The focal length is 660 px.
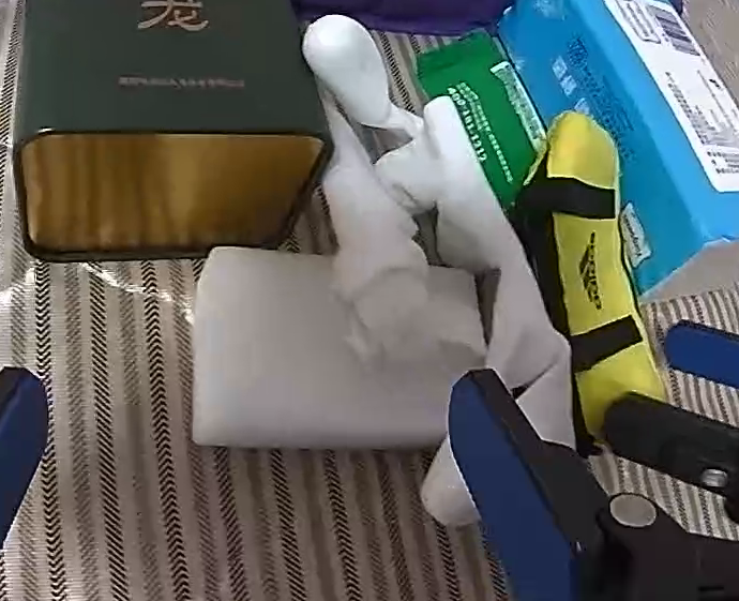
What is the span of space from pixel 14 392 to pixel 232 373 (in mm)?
66

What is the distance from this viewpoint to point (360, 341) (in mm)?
165

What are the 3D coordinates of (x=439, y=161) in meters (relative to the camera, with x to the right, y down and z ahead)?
(0.019, -0.036, 0.172)

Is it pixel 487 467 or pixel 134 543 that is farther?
pixel 134 543

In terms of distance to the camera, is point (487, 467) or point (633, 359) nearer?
point (487, 467)

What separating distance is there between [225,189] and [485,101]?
98mm

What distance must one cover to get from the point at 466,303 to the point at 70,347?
0.109 metres

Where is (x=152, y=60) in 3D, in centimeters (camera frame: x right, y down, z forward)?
(-5.2, -5.8, 14.5)

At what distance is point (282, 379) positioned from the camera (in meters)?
0.161

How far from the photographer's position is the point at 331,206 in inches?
6.85

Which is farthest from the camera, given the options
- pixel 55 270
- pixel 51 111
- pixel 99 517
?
pixel 55 270

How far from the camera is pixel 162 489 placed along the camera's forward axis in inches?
6.57

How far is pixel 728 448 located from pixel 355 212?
120 mm

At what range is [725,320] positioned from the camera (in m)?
0.289

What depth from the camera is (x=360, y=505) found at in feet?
0.615

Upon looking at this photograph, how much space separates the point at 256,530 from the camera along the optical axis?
17.2 cm

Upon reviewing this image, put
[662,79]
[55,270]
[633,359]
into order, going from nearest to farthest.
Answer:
[55,270], [633,359], [662,79]

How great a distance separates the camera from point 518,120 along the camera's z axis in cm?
22.0

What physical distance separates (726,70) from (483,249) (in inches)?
15.20

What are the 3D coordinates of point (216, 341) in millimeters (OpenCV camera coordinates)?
(-38, 10, 161)

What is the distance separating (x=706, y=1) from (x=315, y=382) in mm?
522

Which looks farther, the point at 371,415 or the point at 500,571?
the point at 500,571

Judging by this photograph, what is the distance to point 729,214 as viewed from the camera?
0.223 meters
